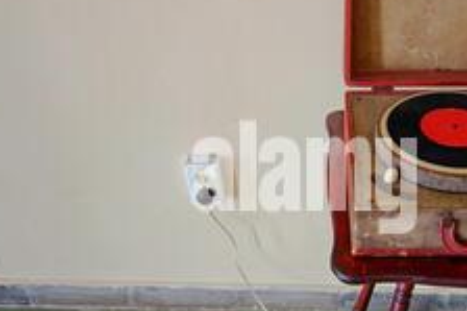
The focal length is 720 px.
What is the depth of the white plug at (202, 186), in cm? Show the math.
Edges: (200, 154), (209, 212)
True size ~ 11.9 cm
Size in pixels = sqrt((209 - 200)**2 + (212 - 154)**2) = 59 px
Distance from the camera = focal length * true size / size in pixels = 720 * 11.9 / 59 = 145.2 cm
